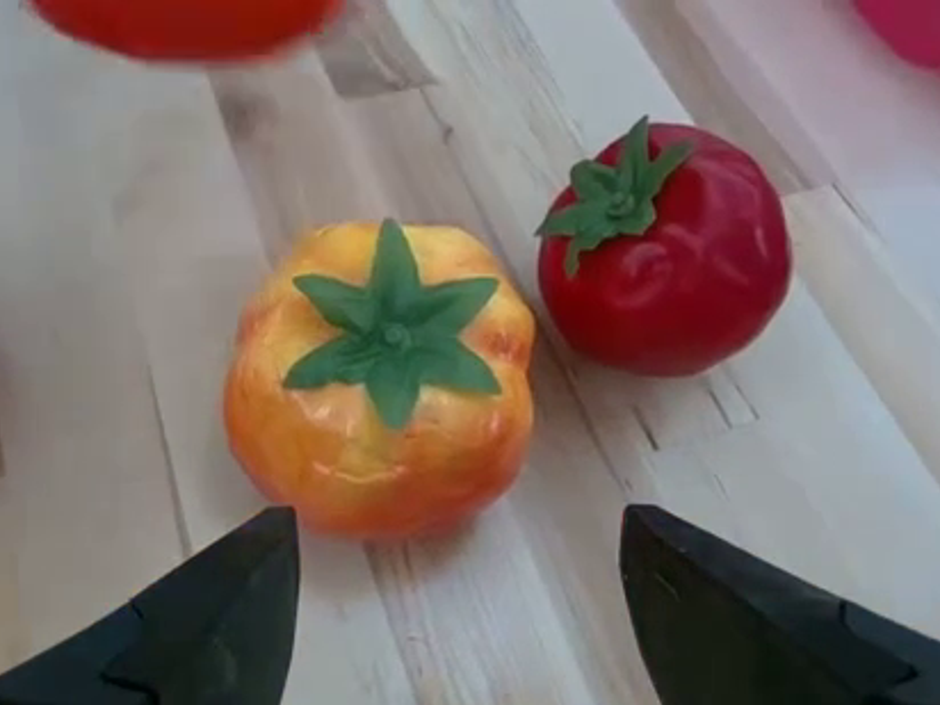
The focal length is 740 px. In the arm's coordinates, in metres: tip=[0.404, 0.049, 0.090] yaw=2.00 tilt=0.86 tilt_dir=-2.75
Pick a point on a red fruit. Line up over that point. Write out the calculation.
Red fruit: pixel (665, 217)
Spot straight below the gripper: (417, 670)
Gap right in the picture ≈ 0.057 m
Gap up in the picture ≈ 0.099 m
Picture right, in the arm's axes = (cos(yaw), sin(yaw)) = (cos(2.00), sin(2.00)) = (-0.416, 0.909)
Picture up, in the arm's axes = (-sin(yaw), cos(yaw)) = (-0.909, -0.416)
Move = gap right × picture right + gap up × picture up = 0.057 × (-0.416, 0.909) + 0.099 × (-0.909, -0.416) = (-0.114, 0.011) m
Target = tip + move = (0.404, 0.049) + (-0.114, 0.011) = (0.290, 0.060) m
Distance to move = √((-0.114)² + 0.011²) = 0.115 m
Lined up before the move (within 0.02 m)? 0.115 ≥ 0.02, so no
